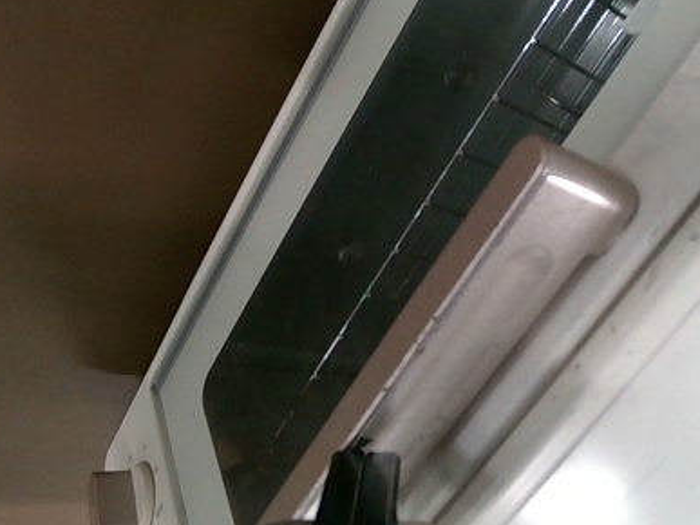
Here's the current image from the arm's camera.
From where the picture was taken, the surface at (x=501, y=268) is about 135 mm away.
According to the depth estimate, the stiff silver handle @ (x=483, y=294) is 138 mm from the camera.
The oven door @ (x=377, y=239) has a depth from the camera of 222 mm.
